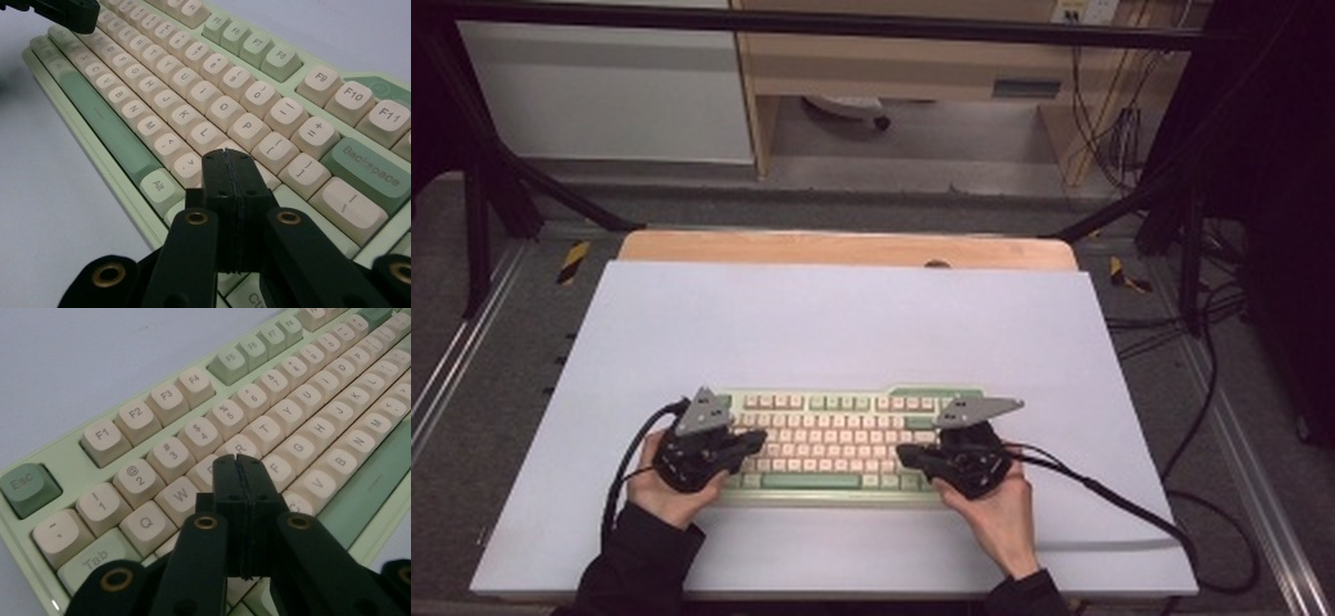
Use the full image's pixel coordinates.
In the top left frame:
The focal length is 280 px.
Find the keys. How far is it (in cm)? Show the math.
Position in the image: (211, 109)
Opposite edges: (214, 122), (235, 101)
Size in pixels = sqrt((235 - 214)^2 + (122 - 101)^2) = 30 px
True size: about 1.7 cm
Distance = focal length * true size / size in pixels = 280 * 1.7 / 30 = 15.9 cm
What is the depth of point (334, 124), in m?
0.141
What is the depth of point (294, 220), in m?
0.066
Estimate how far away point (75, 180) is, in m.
0.190
